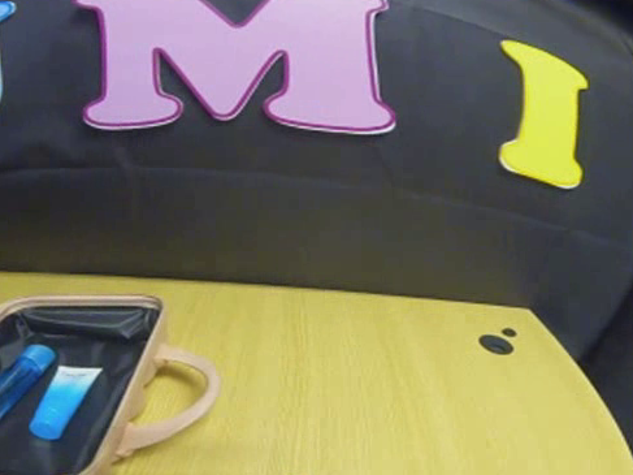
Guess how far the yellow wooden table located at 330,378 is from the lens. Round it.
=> ~42 cm.
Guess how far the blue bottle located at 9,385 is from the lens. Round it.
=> ~29 cm.
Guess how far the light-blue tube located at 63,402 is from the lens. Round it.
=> ~30 cm.
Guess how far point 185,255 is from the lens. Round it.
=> ~57 cm.
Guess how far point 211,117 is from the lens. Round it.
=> ~46 cm.
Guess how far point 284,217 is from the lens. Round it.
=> ~55 cm.
